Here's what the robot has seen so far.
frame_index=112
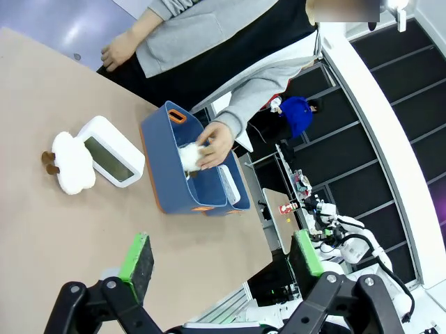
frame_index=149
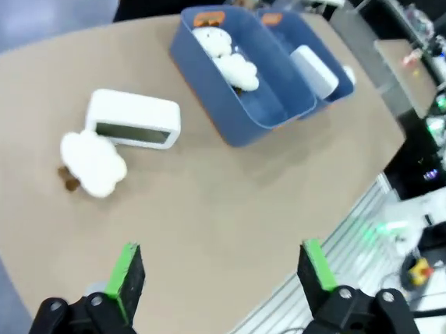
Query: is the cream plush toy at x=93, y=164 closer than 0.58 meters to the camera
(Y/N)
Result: Y
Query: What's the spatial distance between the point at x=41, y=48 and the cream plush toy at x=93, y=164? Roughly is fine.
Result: 0.3 meters
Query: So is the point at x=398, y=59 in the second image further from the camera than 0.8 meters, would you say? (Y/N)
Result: Y
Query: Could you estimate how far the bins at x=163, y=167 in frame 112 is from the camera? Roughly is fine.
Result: 0.6 meters
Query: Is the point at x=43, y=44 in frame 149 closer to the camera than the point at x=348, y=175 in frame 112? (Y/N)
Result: Y
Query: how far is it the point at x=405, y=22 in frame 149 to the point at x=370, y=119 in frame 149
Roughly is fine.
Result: 4.0 meters
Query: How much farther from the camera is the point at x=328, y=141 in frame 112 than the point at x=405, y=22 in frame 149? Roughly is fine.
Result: 1.2 meters
